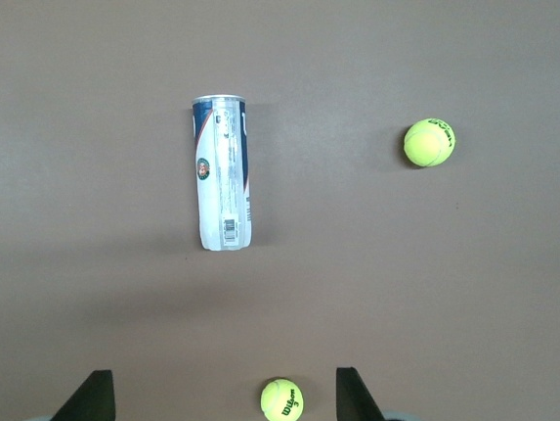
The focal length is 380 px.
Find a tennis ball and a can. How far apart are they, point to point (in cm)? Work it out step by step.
Tennis ball: pixel (429, 139), depth: about 51.5 cm
Can: pixel (221, 161), depth: about 51.8 cm
Gap in the image plane: about 28.7 cm
Depth gap = 51.8 - 51.5 = 0.3 cm
Distance = sqrt(gap in the image plane^2 + depth gap^2) = sqrt(28.7^2 + 0.3^2) = 28.7 cm
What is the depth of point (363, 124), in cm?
56.3
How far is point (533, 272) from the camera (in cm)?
59.5
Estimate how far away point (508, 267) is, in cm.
59.4
